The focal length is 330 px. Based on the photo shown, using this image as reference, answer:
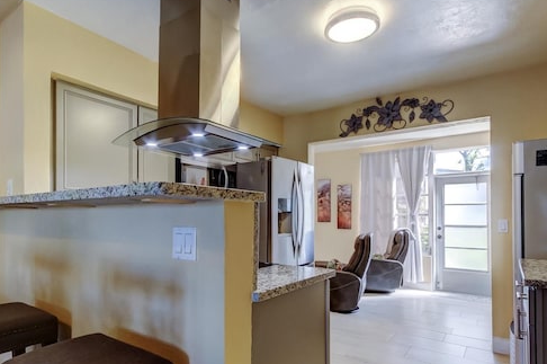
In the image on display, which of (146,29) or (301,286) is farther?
(146,29)

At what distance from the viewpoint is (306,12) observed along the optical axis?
229 centimetres

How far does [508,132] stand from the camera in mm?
3196

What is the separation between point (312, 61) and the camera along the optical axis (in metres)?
3.01

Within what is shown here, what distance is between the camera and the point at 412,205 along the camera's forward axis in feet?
18.8

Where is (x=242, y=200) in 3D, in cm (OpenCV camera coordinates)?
(-10, 6, 104)

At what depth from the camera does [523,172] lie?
2.27m

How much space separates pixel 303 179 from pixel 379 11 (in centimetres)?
224

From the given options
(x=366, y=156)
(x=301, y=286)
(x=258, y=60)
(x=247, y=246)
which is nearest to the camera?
(x=247, y=246)

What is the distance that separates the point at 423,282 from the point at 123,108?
523 centimetres

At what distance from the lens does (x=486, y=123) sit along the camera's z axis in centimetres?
351

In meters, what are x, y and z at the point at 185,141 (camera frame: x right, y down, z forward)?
(-0.60, -0.27, 2.20)

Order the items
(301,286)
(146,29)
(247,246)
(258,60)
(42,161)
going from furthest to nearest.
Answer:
(258,60) → (146,29) → (42,161) → (301,286) → (247,246)

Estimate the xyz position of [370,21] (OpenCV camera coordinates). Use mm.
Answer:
(640, -1058, 2341)

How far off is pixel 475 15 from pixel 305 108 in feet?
7.01

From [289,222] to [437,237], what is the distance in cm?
302

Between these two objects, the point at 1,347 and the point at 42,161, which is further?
the point at 42,161

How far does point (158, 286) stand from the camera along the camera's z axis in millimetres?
1149

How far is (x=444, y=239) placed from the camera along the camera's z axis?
18.3 feet

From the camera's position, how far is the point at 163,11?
82.0 inches

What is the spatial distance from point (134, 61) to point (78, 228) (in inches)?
69.4

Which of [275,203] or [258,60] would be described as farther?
[275,203]

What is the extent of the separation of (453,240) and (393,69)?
11.7 ft
